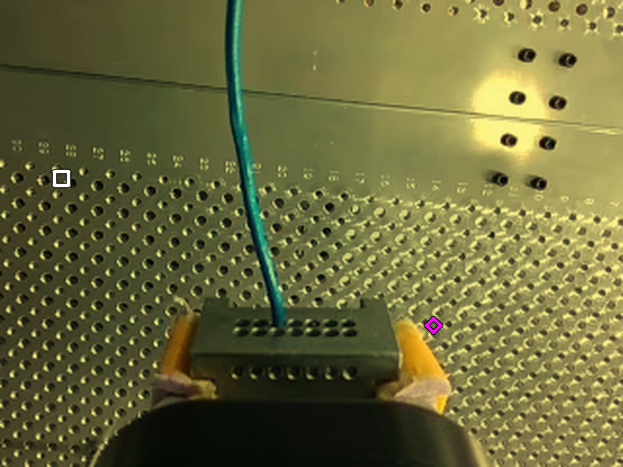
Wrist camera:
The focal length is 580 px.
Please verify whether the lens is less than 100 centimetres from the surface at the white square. yes
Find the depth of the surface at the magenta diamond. The camera is 49 centimetres from the surface at the magenta diamond.
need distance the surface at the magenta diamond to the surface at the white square approx 32 centimetres
